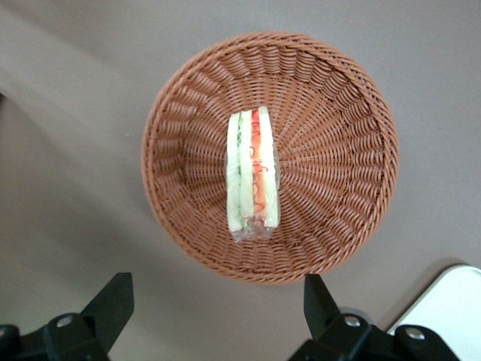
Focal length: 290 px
in this photo, which way does the round reddish-brown wicker basket at (353, 136) have to slide to end up at the pale triangular sandwich: right or left? -> Left.
As seen in this image, should the gripper go up or down to move toward the round reddish-brown wicker basket at (353, 136)? -> Up.
